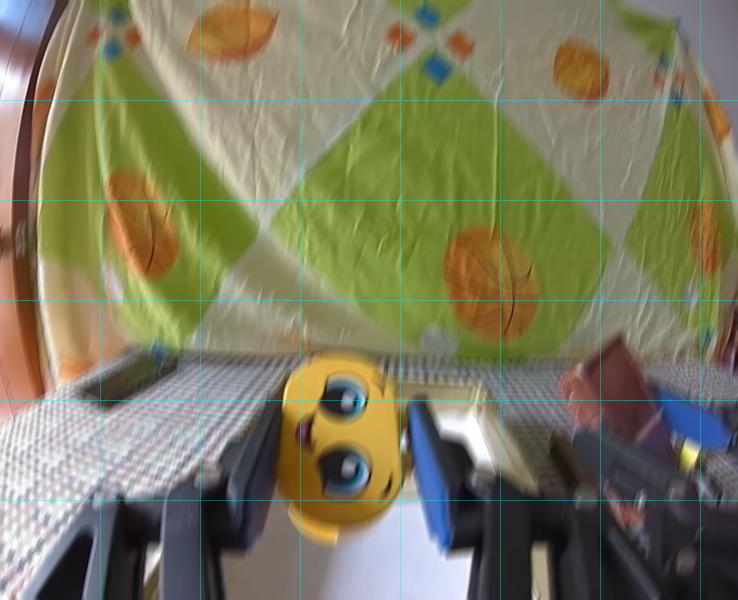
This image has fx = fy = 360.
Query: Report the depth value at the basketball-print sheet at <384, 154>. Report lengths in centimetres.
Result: 43.1 cm.
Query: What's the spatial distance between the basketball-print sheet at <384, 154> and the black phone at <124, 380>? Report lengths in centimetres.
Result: 44.8 cm.
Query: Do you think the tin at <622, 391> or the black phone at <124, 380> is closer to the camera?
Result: The tin.
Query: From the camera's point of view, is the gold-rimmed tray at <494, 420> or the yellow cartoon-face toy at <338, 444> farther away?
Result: The gold-rimmed tray.
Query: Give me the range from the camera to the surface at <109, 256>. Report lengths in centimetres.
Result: 43.1 cm.
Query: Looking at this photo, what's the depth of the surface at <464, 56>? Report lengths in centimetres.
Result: 41.1 cm.
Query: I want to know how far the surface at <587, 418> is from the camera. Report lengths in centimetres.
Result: 10.8 cm.
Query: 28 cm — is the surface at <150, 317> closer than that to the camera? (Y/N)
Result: N.
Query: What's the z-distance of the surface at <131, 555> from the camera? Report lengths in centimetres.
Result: 4.9 cm.
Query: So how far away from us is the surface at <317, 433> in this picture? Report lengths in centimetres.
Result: 10.2 cm.
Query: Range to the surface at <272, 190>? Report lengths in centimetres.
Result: 43.7 cm.
